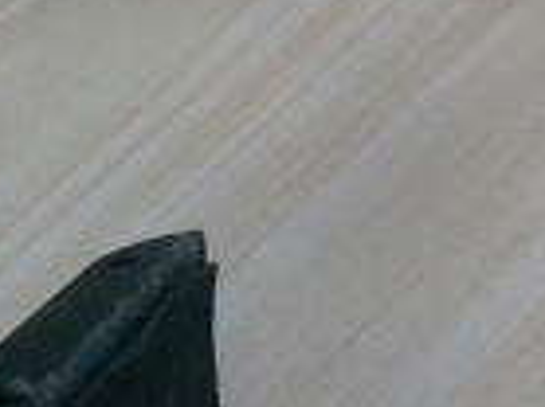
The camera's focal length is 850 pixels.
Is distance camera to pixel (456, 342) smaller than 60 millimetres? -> no
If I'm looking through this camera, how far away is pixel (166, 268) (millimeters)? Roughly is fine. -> Looks like 87 millimetres.
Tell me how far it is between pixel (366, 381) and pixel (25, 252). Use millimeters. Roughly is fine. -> approx 65 millimetres
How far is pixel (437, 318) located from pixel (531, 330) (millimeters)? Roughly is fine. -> My estimate is 17 millimetres.
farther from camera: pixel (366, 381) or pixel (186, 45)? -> The more distant is pixel (186, 45).
